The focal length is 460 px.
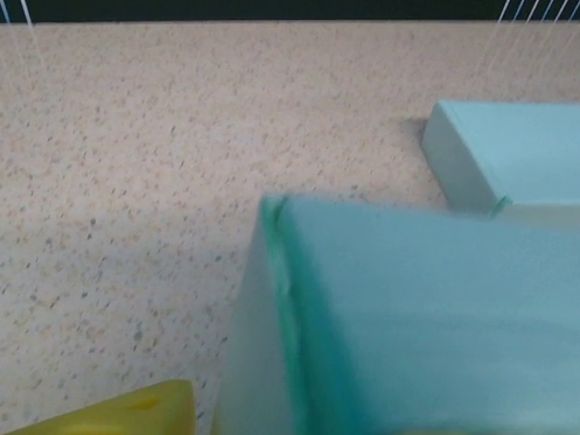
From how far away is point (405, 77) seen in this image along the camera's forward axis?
427 millimetres

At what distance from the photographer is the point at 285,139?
0.342m

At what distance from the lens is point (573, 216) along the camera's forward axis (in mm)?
269

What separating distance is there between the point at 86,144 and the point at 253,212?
132 millimetres

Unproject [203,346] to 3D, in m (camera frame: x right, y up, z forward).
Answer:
(-0.043, -0.064, 0.219)

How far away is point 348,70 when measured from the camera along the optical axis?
0.425 meters

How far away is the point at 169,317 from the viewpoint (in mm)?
228

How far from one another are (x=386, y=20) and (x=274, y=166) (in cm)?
28.2

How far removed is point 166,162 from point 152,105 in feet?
0.229

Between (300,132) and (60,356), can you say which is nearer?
(60,356)

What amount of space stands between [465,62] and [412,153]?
0.172 meters

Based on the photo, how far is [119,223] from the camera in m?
0.267

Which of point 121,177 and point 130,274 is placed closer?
point 130,274

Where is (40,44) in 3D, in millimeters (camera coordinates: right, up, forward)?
(-225, 155, 399)

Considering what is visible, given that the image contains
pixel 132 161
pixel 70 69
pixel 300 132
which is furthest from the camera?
pixel 70 69

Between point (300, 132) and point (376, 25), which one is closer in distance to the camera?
point (300, 132)

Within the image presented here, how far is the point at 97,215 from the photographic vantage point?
26.9 cm

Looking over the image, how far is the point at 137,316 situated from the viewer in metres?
0.225

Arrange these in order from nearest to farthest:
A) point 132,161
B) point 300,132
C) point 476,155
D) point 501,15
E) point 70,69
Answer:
point 476,155 → point 132,161 → point 300,132 → point 70,69 → point 501,15

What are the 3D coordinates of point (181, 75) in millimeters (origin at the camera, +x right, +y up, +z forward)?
(-93, 121, 388)

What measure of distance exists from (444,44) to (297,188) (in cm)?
28.1

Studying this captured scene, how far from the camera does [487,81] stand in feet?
1.440

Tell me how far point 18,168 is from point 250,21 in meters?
0.285
